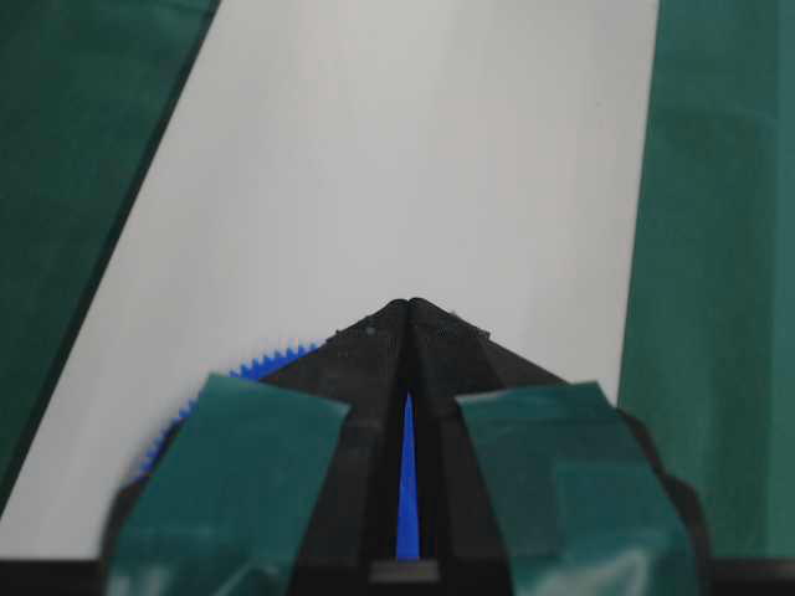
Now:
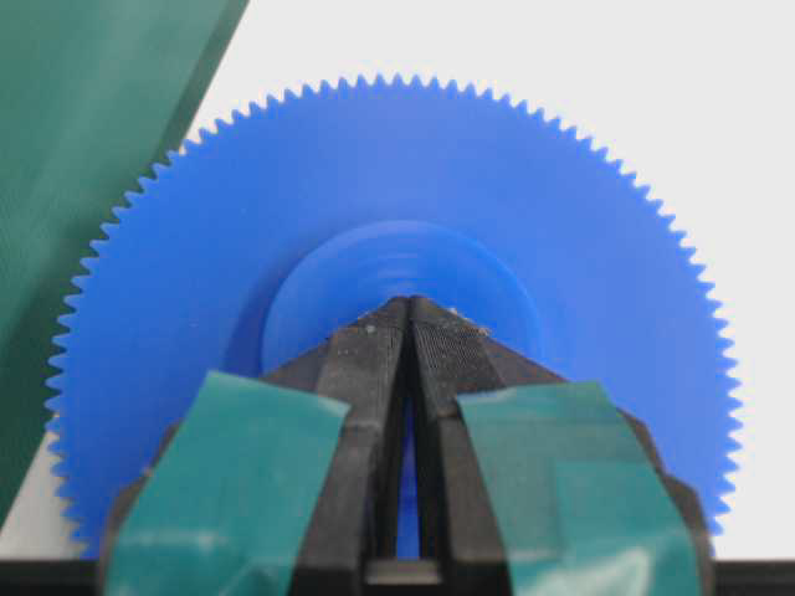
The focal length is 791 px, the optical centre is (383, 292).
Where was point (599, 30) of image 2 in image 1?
out of view
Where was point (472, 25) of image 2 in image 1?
out of view
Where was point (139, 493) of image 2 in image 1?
on the gripper
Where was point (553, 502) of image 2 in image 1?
on the gripper
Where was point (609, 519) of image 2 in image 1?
on the gripper
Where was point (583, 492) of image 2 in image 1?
on the gripper
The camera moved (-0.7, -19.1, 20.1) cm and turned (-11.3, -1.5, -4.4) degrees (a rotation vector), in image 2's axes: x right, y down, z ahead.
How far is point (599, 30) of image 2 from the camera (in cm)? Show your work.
Match in image 1: out of view, so can't triangulate
Estimated depth ≈ 21.5 cm
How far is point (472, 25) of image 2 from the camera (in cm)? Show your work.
Match in image 1: out of view, so can't triangulate
Estimated depth ≈ 21.4 cm
